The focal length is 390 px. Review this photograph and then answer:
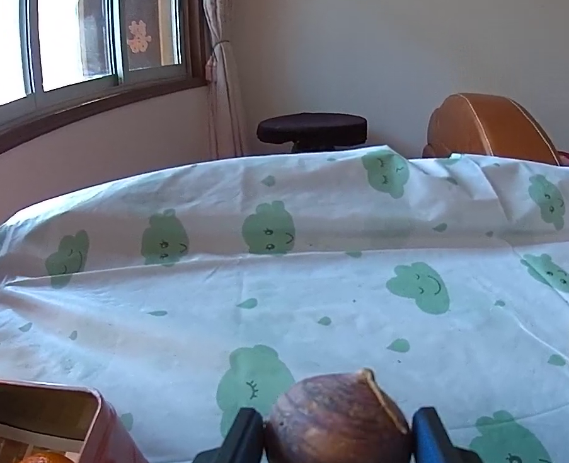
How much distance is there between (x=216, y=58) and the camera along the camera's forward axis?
2.110 metres

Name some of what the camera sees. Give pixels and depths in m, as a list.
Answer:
- worktop (347, 291): 0.265 m
- dark brown fruit (338, 448): 0.092 m
- pink tin (94, 436): 0.118 m

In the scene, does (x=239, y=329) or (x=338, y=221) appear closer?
(x=239, y=329)

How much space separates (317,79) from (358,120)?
0.513 m

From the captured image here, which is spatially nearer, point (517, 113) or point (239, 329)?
point (239, 329)

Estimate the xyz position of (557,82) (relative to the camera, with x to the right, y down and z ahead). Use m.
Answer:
(1.652, -1.078, 1.886)

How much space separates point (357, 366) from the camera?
19.8cm

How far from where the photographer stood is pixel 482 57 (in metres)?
1.997

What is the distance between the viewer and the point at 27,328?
256 millimetres

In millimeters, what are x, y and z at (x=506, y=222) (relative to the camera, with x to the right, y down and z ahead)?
(209, -18, 326)

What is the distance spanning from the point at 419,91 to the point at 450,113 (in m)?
0.776

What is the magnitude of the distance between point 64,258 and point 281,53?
2324 millimetres

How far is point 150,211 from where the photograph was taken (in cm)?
33.5

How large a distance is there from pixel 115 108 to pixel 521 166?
1574 mm

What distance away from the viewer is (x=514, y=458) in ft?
0.423

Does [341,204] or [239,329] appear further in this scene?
[341,204]

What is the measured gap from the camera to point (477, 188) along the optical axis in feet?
1.119

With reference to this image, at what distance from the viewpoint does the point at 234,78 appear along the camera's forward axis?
2.208 meters
